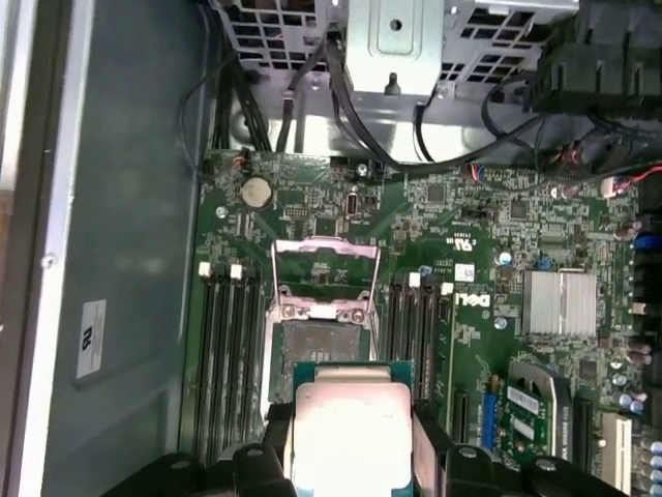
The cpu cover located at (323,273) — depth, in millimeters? 279 millimeters
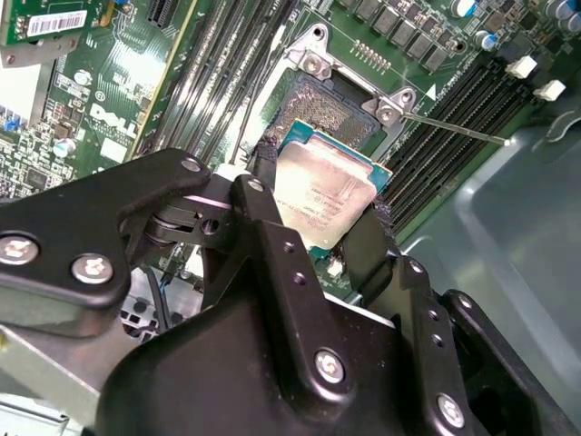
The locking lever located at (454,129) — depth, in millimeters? 189 millimeters
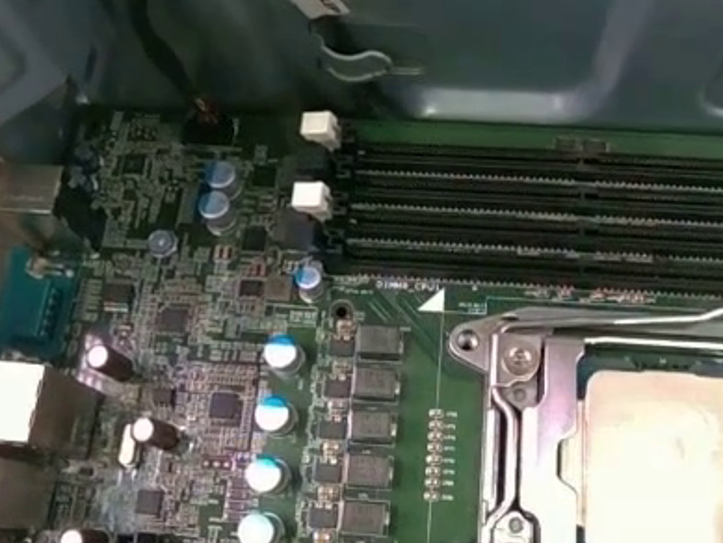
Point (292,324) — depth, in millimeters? 188 millimeters
